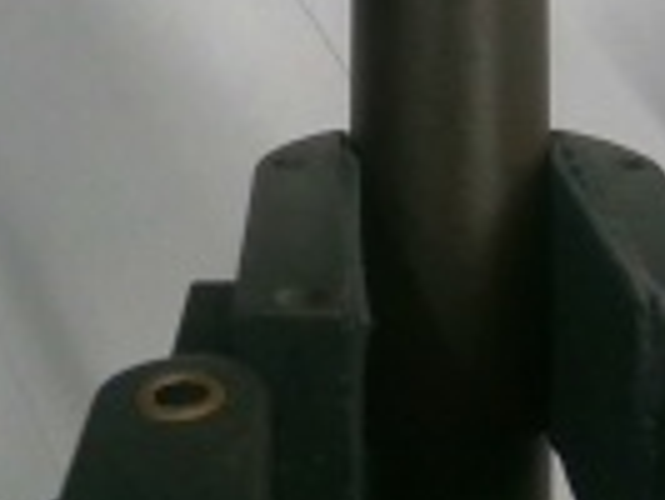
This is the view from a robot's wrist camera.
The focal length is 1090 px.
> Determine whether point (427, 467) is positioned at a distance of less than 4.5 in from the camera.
Yes.
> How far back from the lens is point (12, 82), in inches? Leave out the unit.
9
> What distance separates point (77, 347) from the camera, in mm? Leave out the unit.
208
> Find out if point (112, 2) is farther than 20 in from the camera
No.
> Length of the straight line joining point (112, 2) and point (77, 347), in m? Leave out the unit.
0.08
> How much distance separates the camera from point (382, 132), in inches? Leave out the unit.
3
